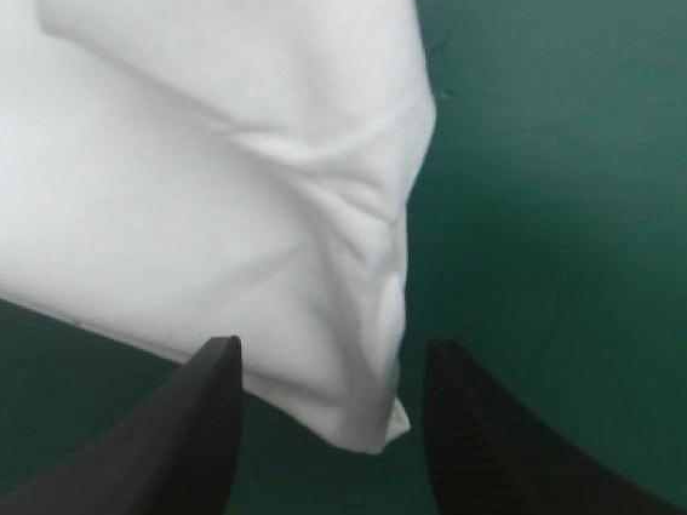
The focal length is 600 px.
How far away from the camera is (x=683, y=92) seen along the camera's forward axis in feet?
0.422

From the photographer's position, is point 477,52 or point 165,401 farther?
point 477,52

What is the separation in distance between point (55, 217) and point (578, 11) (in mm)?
128

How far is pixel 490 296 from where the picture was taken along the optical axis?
0.146m

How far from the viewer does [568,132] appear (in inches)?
5.23

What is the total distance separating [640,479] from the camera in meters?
0.157

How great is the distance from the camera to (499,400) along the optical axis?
9.6 cm

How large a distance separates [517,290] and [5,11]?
134 millimetres

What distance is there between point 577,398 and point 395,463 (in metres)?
0.049

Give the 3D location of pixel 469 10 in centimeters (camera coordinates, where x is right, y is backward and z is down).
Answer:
(2.7, -12.7, -5.3)

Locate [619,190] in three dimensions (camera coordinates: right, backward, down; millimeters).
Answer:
(62, -136, -15)

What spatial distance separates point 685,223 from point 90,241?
0.139 meters

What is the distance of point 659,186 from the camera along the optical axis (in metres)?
0.135

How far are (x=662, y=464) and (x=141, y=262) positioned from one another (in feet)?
0.452

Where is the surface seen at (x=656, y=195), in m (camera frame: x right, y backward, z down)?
(0.069, -0.136, -0.014)

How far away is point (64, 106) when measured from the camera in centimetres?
13.8

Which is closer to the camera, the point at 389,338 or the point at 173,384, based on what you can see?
the point at 173,384

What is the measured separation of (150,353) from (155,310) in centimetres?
1.5

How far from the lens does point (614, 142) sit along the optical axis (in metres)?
0.133

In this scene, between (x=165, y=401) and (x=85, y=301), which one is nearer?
(x=165, y=401)

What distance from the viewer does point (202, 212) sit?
14.2cm
